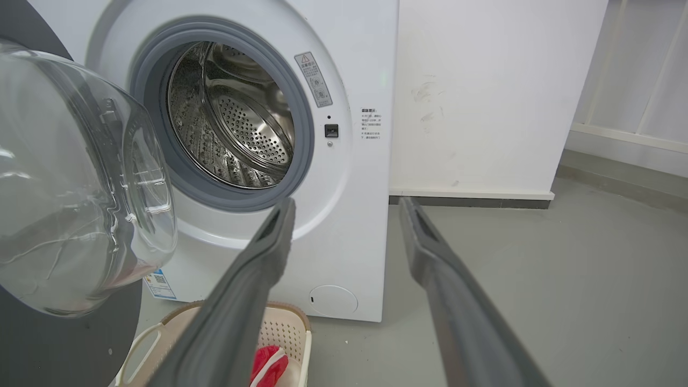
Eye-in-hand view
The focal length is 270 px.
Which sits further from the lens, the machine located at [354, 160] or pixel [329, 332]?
pixel [329, 332]
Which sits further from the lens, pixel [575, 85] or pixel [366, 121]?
pixel [575, 85]
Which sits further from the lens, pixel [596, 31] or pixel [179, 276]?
pixel [596, 31]
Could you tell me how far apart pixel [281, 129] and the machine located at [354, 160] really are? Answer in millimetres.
464
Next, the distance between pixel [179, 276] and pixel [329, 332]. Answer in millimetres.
396
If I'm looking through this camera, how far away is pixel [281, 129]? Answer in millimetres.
831
